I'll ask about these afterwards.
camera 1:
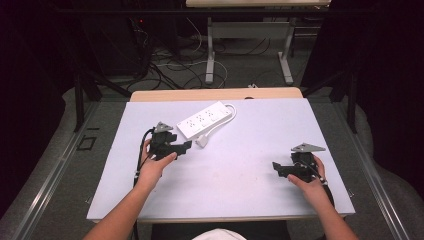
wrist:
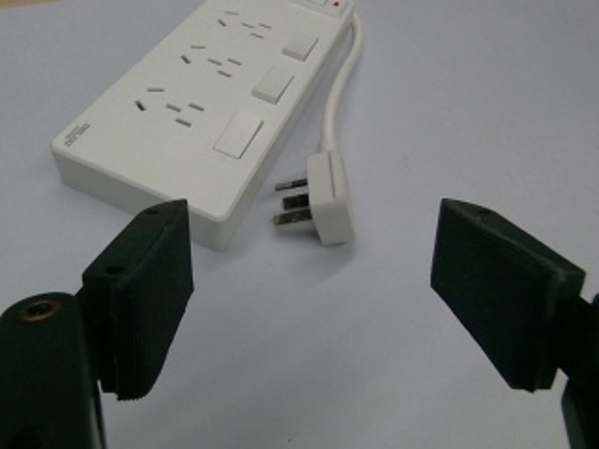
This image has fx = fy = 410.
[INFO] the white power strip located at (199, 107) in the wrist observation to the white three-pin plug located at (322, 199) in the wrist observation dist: 3.2 inches
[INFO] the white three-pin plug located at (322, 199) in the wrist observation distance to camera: 6.8 inches
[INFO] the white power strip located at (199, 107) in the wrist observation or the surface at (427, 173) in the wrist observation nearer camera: the white power strip located at (199, 107) in the wrist observation
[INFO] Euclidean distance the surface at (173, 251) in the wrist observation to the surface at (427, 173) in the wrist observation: 7.1 inches
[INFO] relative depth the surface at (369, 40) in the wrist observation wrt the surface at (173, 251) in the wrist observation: 8.3 inches
